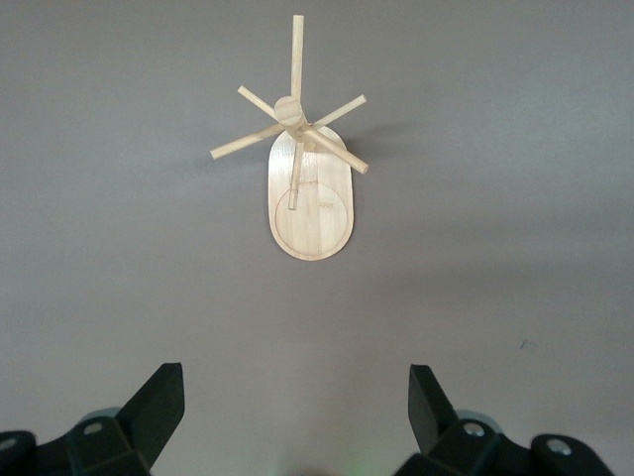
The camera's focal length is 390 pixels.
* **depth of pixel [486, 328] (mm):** 659
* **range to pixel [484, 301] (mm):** 652
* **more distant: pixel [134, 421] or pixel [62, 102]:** pixel [62, 102]
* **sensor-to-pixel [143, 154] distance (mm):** 633
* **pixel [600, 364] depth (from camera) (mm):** 662
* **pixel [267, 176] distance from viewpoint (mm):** 632
